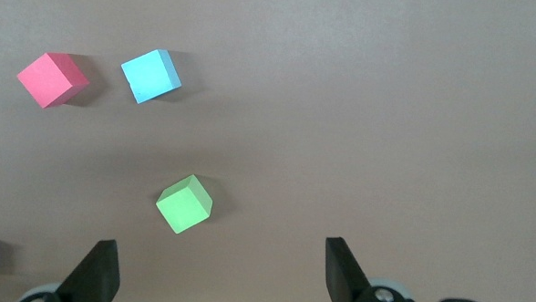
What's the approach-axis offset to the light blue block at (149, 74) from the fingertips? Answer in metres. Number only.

0.351

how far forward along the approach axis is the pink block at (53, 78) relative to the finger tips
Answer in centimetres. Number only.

35.4

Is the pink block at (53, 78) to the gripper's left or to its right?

left

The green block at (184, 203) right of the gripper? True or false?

False

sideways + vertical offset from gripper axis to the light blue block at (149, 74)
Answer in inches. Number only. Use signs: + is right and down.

(-4.9, -3.0)

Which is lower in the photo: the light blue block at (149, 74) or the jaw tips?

The jaw tips

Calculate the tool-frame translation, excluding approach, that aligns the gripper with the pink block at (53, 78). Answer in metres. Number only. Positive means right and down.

(-0.264, -0.071)

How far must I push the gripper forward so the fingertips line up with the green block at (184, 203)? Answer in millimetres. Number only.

358

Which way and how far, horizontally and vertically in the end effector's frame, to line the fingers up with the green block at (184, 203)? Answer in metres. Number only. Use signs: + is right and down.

(-0.079, 0.117)

